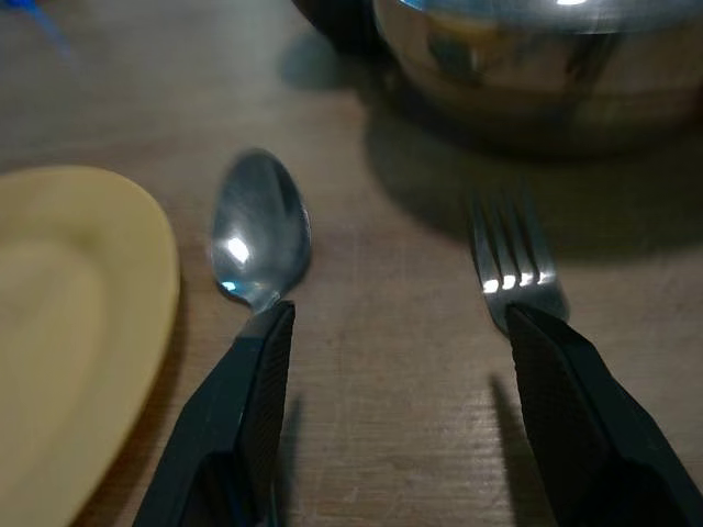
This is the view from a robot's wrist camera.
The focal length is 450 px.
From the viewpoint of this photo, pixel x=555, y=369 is eight centimetres away.
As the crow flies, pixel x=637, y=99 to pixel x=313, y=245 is eleven centimetres.
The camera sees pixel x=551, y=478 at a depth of eight centimetres.
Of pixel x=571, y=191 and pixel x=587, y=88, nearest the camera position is pixel x=587, y=88.
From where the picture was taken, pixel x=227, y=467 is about seven centimetres away.
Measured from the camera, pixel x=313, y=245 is sixteen centimetres away.
